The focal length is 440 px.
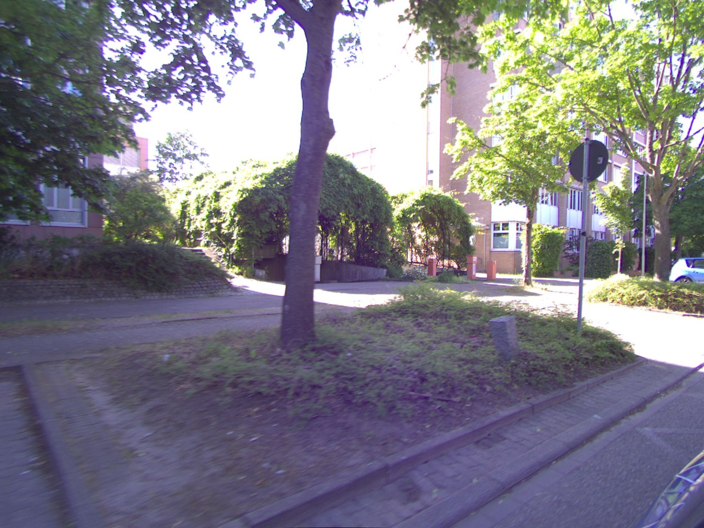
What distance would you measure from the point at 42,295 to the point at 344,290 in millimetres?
8203

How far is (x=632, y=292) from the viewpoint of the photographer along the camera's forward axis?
13.0 m

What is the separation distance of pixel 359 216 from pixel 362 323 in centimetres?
1536

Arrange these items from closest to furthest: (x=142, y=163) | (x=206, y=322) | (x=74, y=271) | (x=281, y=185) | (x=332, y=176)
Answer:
(x=206, y=322) → (x=74, y=271) → (x=281, y=185) → (x=332, y=176) → (x=142, y=163)

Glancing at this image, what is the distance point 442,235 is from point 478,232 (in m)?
5.80

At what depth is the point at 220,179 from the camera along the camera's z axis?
72.0 ft

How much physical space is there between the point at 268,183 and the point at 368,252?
7.80m

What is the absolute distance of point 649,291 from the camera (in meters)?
12.8

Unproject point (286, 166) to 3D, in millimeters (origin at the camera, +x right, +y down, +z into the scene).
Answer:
(-2890, -4135, 19196)

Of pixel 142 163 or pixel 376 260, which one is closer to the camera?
pixel 376 260

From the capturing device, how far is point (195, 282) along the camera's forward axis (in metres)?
12.0

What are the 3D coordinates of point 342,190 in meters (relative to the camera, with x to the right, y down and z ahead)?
(-0.45, -3.38, 20.79)

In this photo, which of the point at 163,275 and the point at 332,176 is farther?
the point at 332,176

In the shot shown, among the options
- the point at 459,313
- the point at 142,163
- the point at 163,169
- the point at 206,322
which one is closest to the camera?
the point at 459,313

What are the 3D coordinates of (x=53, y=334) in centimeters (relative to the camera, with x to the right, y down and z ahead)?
(-438, 100, 630)

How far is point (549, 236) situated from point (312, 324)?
26209 mm

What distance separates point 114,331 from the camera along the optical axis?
674 centimetres

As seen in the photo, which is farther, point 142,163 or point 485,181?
point 142,163

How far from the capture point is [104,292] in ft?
34.0

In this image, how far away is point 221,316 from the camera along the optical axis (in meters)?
8.35

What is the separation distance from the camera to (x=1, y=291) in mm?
9161

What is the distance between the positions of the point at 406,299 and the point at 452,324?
1441 millimetres

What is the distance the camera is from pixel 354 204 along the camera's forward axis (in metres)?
21.7
